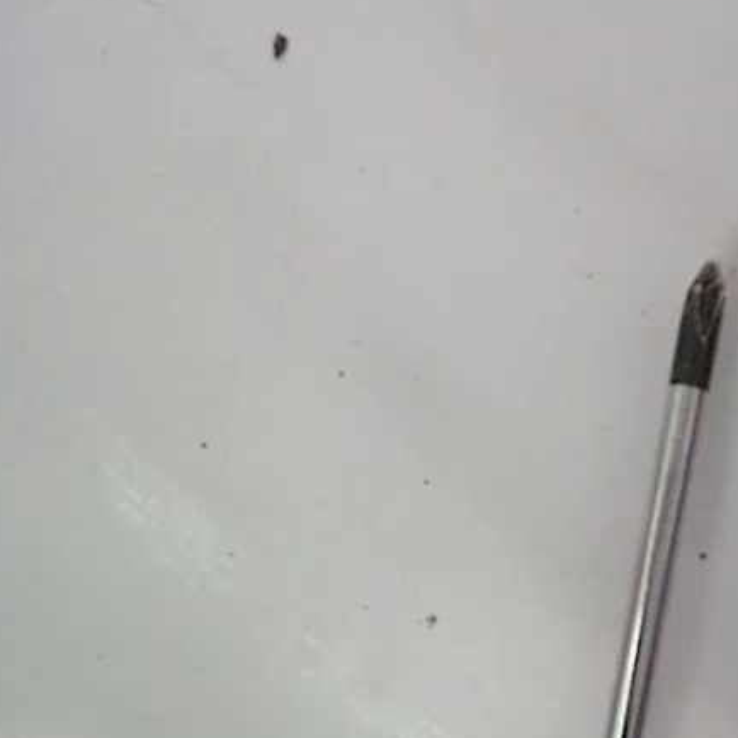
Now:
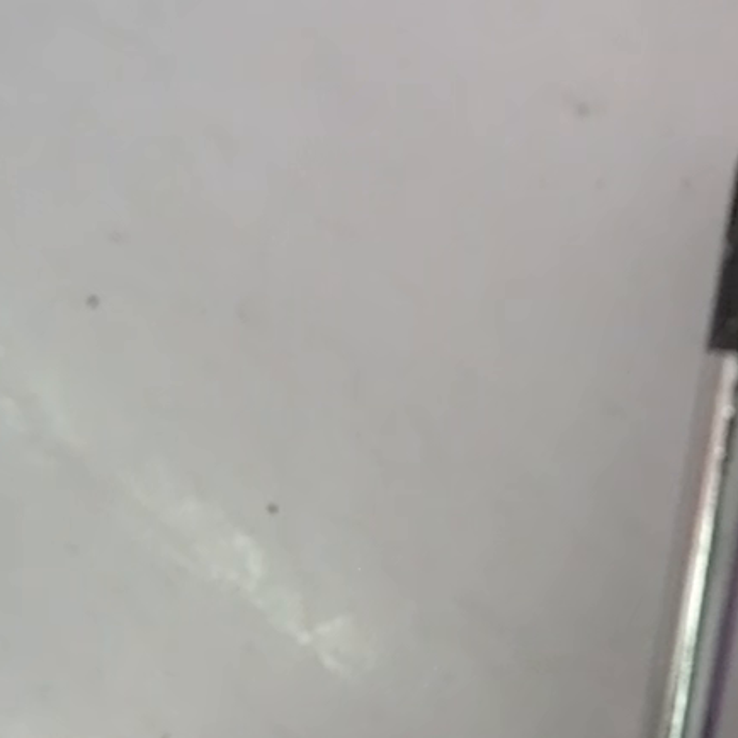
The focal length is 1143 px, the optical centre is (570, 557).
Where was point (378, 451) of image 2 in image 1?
[482, 451]
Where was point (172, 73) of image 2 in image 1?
[386, 261]
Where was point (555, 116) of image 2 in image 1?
[576, 278]
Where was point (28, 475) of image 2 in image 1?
[302, 463]
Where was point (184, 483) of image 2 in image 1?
[381, 467]
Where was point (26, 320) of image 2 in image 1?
[307, 383]
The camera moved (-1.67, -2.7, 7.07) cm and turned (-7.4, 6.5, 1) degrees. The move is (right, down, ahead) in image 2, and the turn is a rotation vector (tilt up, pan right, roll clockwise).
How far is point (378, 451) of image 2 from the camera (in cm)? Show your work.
Match in image 1: (482, 451)
Lens distortion: small
With the camera's turn undone = (482, 451) rotated by (7.4, -6.5, -1) degrees = (343, 299)
Disparity in y = 299 − 451 = -152 px
Pixels from centre = 299 − 557 = -258 px
Depth = (focal length × move down − pixels from centre × move ahead) ÷ disparity = (1143 × (-2.7) − (-258) × 7.07) ÷ (-152) = (-3086.1 − (-1824.06)) ÷ (-152) = -1262.04 ÷ (-152) = 8.3 cm
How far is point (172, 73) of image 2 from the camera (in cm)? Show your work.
Match in image 1: (386, 261)
Lens distortion: small, but non-square pixels can throw off triangulation
Estimated depth ≈ 8.0 cm
